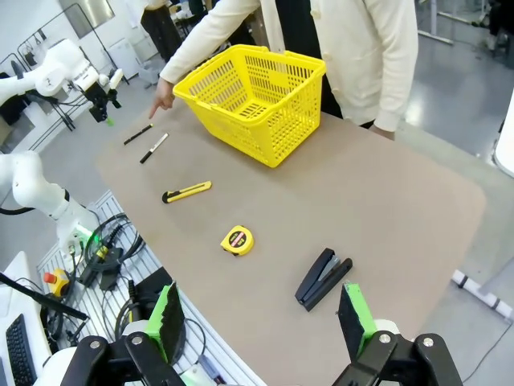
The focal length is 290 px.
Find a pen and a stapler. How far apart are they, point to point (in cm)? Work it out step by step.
Pen: at (159, 142), depth ~ 93.7 cm
Stapler: at (327, 271), depth ~ 51.1 cm
Offset across the image ~ 56.1 cm
Depth offset = 93.7 - 51.1 = 42.6 cm
Distance = sqrt(offset across the image**2 + depth offset**2) = sqrt(56.1**2 + 42.6**2) = 70.4 cm
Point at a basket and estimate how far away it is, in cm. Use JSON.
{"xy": [255, 96], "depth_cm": 89.3}
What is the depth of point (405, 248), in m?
0.509
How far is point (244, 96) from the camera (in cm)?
89.4
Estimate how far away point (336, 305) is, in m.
0.490
